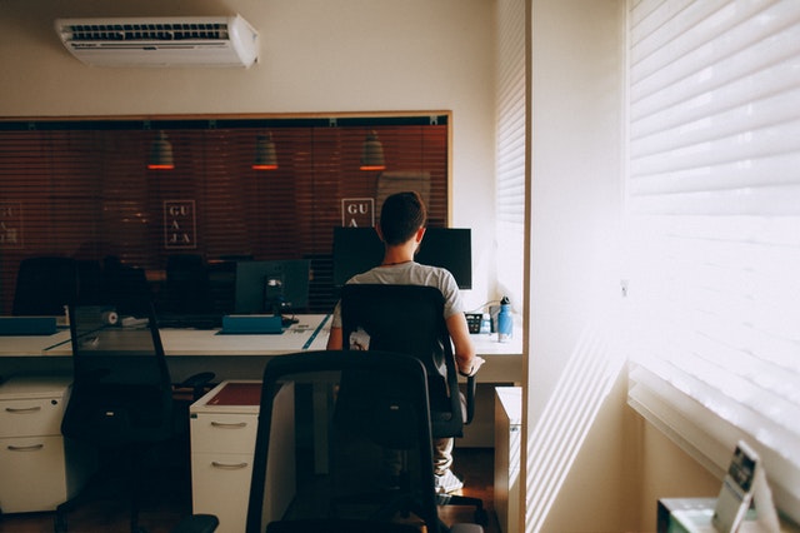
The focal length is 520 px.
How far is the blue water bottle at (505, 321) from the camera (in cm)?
304.1
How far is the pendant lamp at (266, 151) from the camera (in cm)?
401.2
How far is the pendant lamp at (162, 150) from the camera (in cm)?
403.5
